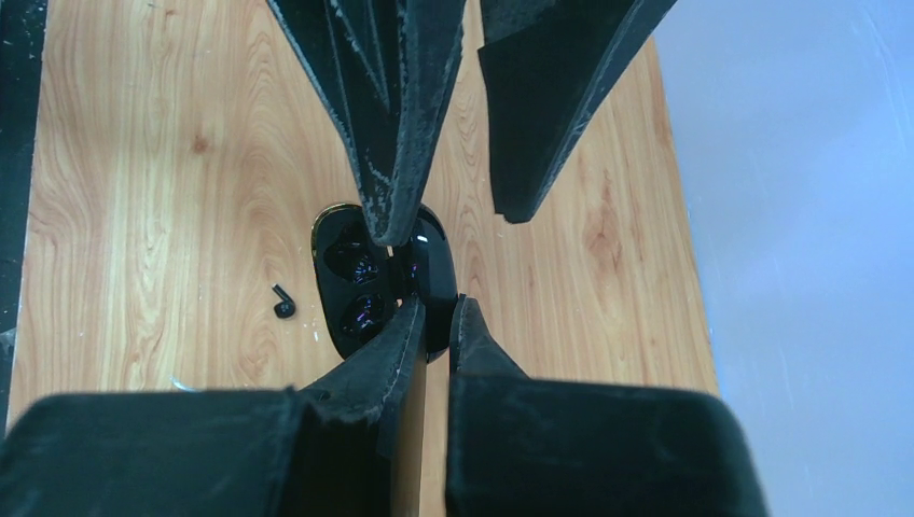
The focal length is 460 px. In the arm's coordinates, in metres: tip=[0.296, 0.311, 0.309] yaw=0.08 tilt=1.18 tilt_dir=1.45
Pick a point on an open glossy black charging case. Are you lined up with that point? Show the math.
Open glossy black charging case: pixel (350, 282)
Where the gripper would land if it went straight down: (308, 353)
Error right in the picture ≈ -0.026 m (measured parallel to the ground, though from here the point appears right of the landing spot)
Error up in the picture ≈ 0.008 m
Picture right, in the arm's axes = (cos(yaw), sin(yaw)) = (cos(0.08), sin(0.08)) = (0.997, 0.080)
Picture up, in the arm's axes = (-sin(yaw), cos(yaw)) = (-0.080, 0.997)
Move = error right × picture right + error up × picture up = -0.026 × (0.997, 0.080) + 0.008 × (-0.080, 0.997) = (-0.027, 0.006) m
Goal = tip + move = (0.296, 0.311) + (-0.027, 0.006) = (0.269, 0.317) m
Distance to move = √((-0.027)² + 0.006²) = 0.028 m
Lined up (within 0.02 m)? 0.028 ≥ 0.02, so no
